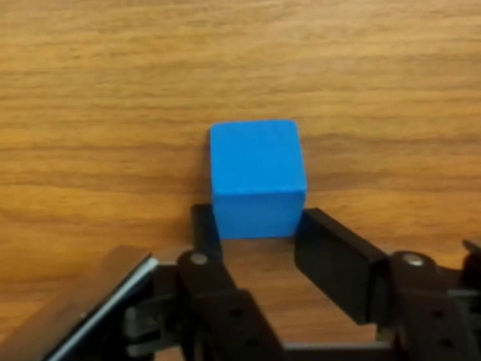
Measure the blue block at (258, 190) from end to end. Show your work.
Physical size ≈ 4.0 cm
Edges: (255, 121), (261, 238)
Size in pixels = √((261 - 255)² + (238 - 121)²) = 117 px
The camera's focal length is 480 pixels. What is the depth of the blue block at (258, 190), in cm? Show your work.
Depth = focal length · physical size / size in pixels = 480 · 4.0 / 117 = 16.4 cm
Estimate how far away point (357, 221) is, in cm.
17.3
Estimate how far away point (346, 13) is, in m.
0.165
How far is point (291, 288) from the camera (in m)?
0.176
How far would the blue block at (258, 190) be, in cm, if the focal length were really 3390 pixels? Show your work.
Depth = focal length · physical size / size in pixels = 3390 · 4.0 / 117 = 115.9 cm
